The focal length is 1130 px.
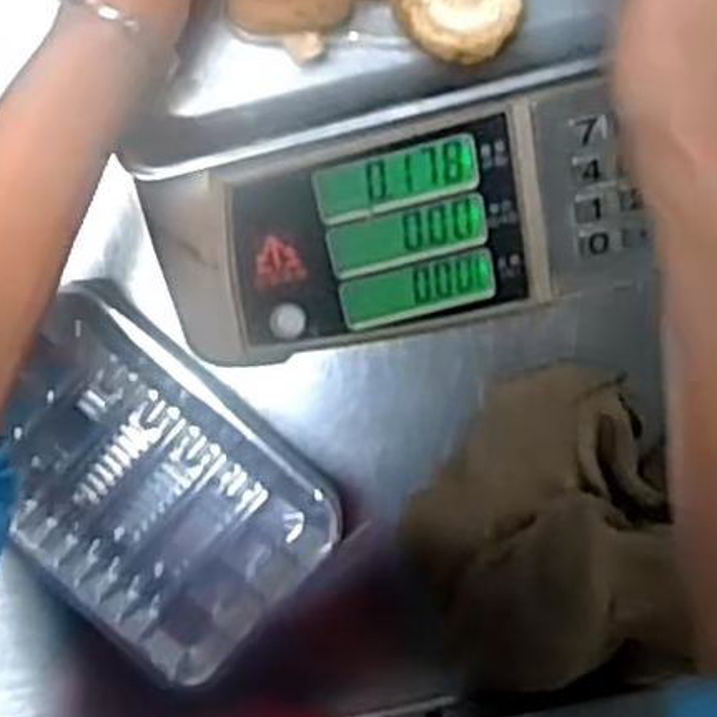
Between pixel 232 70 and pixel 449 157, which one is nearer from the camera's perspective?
pixel 232 70

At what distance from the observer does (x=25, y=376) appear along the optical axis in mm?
531

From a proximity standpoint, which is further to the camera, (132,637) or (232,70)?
(132,637)

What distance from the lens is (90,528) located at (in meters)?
0.544

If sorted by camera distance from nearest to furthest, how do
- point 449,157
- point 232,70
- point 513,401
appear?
point 232,70 < point 449,157 < point 513,401

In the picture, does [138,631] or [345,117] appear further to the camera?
[138,631]

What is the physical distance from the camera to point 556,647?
1.763 feet

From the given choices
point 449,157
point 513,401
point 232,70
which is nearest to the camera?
point 232,70

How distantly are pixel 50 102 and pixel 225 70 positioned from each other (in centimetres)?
10.7

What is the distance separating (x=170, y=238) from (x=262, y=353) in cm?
7.5

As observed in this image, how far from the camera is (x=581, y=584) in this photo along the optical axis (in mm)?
523

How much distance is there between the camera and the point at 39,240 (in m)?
0.368

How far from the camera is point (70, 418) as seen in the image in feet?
1.773

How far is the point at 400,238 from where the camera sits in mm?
523

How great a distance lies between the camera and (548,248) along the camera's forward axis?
0.532 meters

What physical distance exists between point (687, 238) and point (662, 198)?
0.015 meters

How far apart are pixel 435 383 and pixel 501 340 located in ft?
0.130

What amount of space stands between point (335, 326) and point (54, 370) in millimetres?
137

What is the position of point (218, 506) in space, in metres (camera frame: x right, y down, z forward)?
(-0.067, 0.070, 0.544)

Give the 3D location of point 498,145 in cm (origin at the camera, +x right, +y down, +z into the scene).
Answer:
(6.2, -9.4, 50.0)

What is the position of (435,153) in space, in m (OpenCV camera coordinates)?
(0.034, -0.092, 0.503)

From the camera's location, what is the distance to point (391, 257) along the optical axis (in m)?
0.526

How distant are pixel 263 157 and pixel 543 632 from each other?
251 mm
